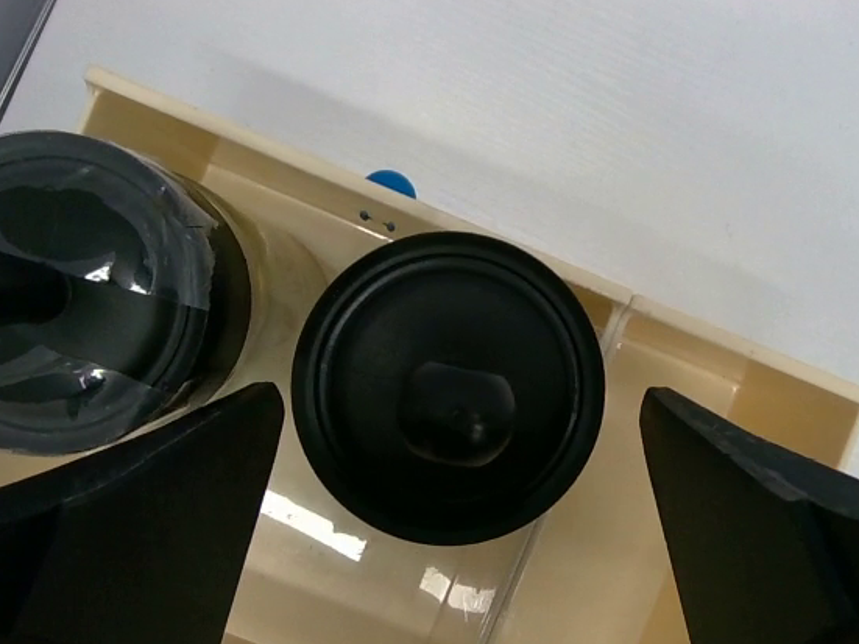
To be in line with the tray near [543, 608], the fingertips should slide 0.029 m to the right.
The camera sees the tray at a depth of 0.230 m.
